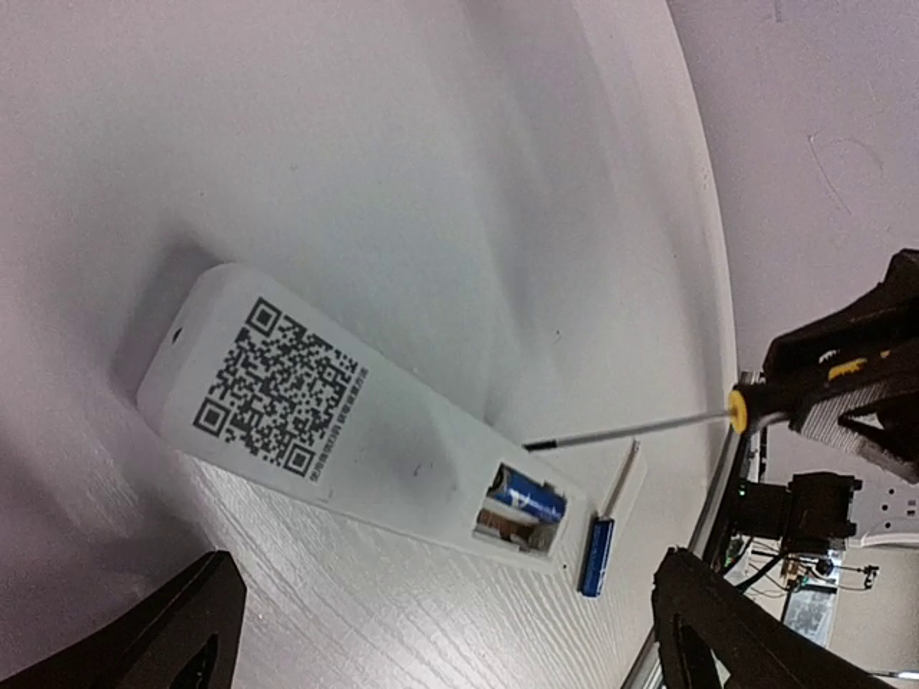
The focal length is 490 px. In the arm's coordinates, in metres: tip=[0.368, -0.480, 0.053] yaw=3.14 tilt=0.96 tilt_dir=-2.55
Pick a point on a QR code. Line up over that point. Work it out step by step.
QR code: at (282, 395)
Spot straight below the gripper: (336, 543)
Error right in the picture ~ -0.027 m
Error up in the picture ~ 0.042 m
Picture right, in the arm's axes = (cos(yaw), sin(yaw)) = (cos(3.14), sin(3.14)) = (-1.000, 0.002)
Picture up, in the arm's axes = (-sin(yaw), cos(yaw)) = (-0.002, -1.000)
Move = error right * picture right + error up * picture up = -0.027 * (-1.000, 0.002) + 0.042 * (-0.002, -1.000) = (0.027, -0.042) m
Target = tip + move = (0.368, -0.480) + (0.027, -0.042) = (0.395, -0.522) m
Length of the move = sqrt(0.027**2 + (-0.042)**2) = 0.050 m
Lined up before the move (within 0.02 m)? 0.050 >= 0.02, so no
